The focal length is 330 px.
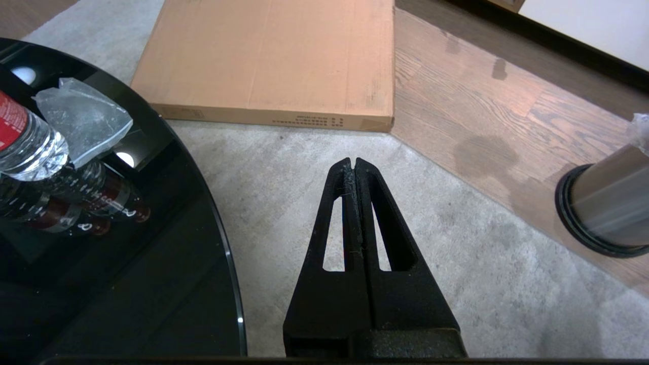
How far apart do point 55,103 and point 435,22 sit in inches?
41.72

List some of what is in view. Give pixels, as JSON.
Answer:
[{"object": "round black glass tabletop", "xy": [127, 274]}, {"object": "clear plastic wrap", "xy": [83, 119]}, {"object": "water bottle", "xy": [23, 147]}]

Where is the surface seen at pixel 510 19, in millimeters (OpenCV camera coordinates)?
(602, -544, 1053)

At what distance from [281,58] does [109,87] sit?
574 mm

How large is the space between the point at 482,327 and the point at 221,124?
805 mm

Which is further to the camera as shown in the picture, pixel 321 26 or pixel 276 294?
pixel 321 26

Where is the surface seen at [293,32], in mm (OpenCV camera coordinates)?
(-86, -448, 951)

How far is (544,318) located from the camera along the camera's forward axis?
27.04 inches

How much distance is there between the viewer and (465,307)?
701mm

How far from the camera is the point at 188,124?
3.028 ft

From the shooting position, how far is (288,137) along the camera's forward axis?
893mm

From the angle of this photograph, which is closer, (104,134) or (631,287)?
(104,134)

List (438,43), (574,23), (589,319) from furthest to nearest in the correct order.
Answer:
(438,43) → (574,23) → (589,319)

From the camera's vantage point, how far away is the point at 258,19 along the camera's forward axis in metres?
0.97

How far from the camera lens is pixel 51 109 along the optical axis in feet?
1.25

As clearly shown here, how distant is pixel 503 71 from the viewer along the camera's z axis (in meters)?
0.97

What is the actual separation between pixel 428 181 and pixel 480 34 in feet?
1.85

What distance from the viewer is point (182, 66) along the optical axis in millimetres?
904
